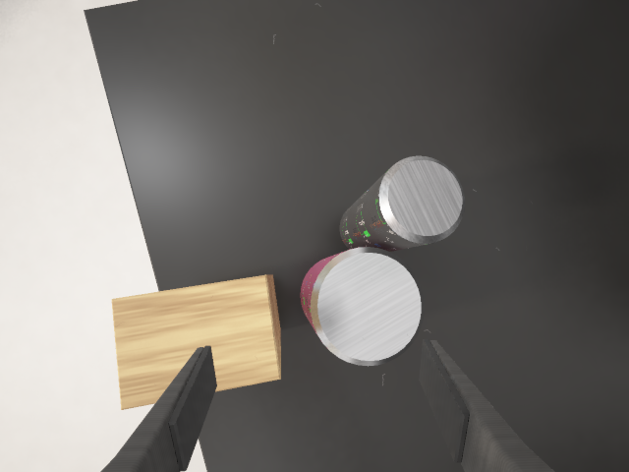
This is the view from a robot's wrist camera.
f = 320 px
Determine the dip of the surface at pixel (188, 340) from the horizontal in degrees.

Roughly 0°

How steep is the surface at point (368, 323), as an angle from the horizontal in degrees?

Roughly 0°

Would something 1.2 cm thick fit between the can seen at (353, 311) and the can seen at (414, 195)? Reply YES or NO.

NO

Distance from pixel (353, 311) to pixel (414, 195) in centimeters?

Roughly 7.8 cm

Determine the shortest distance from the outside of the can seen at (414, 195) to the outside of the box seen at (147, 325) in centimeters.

Roughly 7.4 cm

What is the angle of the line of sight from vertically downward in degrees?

Roughly 9°

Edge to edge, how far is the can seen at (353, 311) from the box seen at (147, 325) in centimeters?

Roughly 2.2 cm

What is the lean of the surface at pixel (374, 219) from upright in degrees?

Roughly 0°

